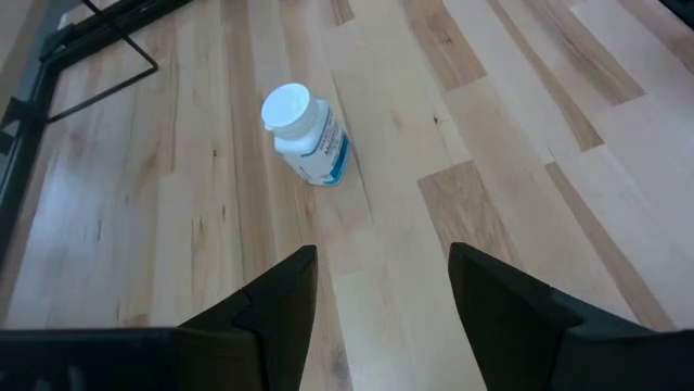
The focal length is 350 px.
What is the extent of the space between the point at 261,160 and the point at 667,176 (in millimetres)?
320

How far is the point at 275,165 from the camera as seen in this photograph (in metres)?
0.340

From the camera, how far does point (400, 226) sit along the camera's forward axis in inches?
10.70

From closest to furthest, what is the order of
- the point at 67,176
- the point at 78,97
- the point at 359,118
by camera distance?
the point at 359,118 < the point at 67,176 < the point at 78,97

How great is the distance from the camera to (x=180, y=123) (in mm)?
418

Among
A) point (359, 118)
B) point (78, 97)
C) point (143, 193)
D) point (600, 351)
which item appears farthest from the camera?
point (78, 97)

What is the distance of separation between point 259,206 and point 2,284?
33.3 centimetres

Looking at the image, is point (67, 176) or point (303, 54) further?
point (67, 176)

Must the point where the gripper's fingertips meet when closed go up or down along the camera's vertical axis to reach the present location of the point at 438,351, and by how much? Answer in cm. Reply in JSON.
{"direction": "down", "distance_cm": 7.9}

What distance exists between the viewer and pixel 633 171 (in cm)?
23.4

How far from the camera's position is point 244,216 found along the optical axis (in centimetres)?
32.6

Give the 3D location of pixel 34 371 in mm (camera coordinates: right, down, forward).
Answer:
(-33, 18, 36)

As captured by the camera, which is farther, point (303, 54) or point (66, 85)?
point (66, 85)

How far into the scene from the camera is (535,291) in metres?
0.072

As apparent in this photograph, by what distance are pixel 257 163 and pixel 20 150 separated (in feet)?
1.279

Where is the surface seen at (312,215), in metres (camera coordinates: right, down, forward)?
(-0.032, 0.014, 0.302)

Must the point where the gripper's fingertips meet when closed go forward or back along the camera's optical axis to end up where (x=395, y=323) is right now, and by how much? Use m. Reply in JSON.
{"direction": "forward", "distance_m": 0.133}

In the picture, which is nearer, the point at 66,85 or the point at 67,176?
the point at 67,176

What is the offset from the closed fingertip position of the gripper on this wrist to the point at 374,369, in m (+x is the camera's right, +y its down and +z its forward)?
(0.006, 0.095, 0.125)

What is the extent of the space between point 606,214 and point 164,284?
36.0 cm

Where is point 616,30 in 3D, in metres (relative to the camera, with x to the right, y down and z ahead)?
(0.216, -0.136, 0.282)

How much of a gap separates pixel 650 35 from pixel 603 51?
0.033 metres

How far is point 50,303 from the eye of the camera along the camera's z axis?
360 millimetres

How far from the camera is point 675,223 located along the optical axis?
0.214m

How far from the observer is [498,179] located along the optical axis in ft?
0.860

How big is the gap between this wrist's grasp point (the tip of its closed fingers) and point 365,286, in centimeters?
15.8

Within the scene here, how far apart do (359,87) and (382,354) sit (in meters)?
0.243
